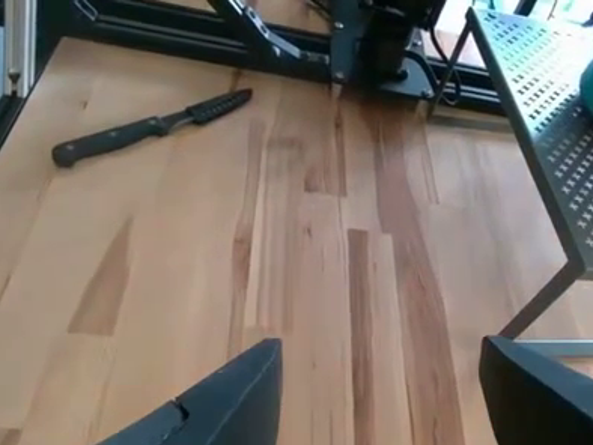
Where does the knife at (104,142) sit, left or right, with respect to the gripper? Tell me briefly. The lateral correction needed for the knife at (104,142) is to the left.
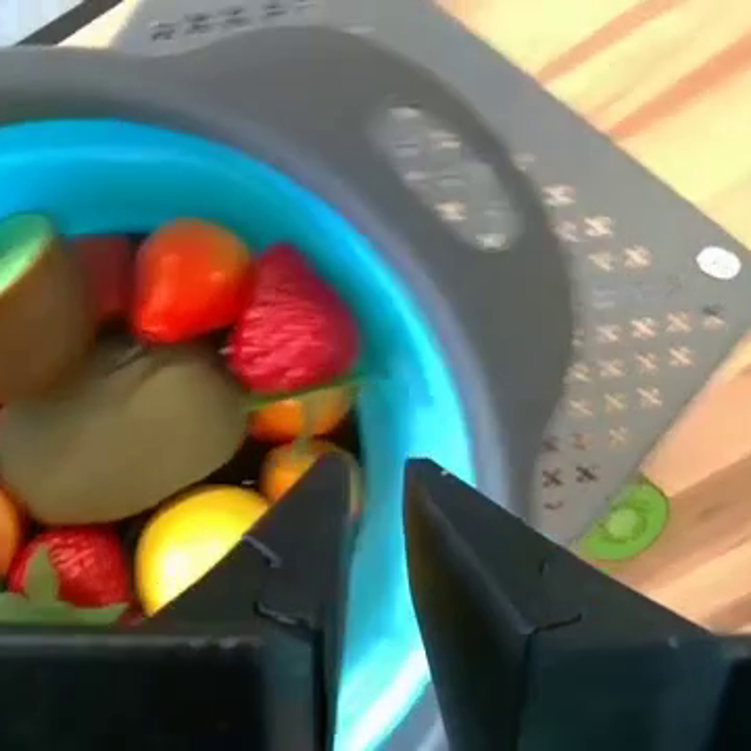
Where does the yellow lemon at (205,520) sit, left or right, with respect to the gripper? Tell me briefly. The lateral correction needed for the yellow lemon at (205,520) is to the left.
